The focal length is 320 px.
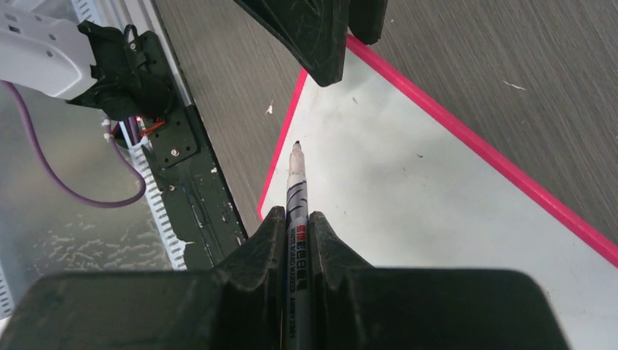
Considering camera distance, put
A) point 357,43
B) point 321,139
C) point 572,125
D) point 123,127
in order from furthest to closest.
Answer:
1. point 123,127
2. point 572,125
3. point 321,139
4. point 357,43

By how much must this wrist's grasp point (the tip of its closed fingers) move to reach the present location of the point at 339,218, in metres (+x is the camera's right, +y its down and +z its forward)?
(0.032, 0.015, 0.117)

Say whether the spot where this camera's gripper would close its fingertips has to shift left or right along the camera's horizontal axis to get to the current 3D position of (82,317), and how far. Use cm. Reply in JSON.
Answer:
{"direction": "left", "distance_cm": 1.9}

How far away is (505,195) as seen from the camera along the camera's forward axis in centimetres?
16.3

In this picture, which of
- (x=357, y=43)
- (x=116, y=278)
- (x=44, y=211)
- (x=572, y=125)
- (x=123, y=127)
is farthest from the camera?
(x=44, y=211)

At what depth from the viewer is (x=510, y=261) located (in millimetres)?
181

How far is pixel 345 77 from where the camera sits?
19.0cm

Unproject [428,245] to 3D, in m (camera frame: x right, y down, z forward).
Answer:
(0.086, 0.046, 0.218)

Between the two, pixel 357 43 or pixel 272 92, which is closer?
pixel 357 43

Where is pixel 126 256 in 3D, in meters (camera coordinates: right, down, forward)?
(-0.278, 0.120, 0.487)

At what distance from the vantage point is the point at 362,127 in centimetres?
20.1

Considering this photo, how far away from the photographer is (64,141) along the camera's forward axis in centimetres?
51.7

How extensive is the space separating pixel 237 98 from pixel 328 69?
311 millimetres

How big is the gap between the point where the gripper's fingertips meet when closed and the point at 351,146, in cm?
8.4

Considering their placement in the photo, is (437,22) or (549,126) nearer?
(549,126)

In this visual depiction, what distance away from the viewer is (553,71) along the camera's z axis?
0.342m

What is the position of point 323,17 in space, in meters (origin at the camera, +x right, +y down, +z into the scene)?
(0.008, -0.070, 0.136)

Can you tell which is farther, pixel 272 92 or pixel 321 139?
pixel 272 92

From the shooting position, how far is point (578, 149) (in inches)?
13.29

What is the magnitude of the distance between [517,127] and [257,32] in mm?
344

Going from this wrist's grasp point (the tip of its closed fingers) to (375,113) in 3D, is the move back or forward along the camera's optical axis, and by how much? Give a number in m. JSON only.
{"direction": "forward", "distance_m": 0.040}

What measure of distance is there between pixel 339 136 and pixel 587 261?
0.148m

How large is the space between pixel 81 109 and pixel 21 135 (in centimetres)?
14.2

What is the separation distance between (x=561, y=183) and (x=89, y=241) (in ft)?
2.159

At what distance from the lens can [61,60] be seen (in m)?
0.289

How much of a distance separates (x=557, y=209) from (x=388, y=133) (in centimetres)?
9.2

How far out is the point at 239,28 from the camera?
436 mm
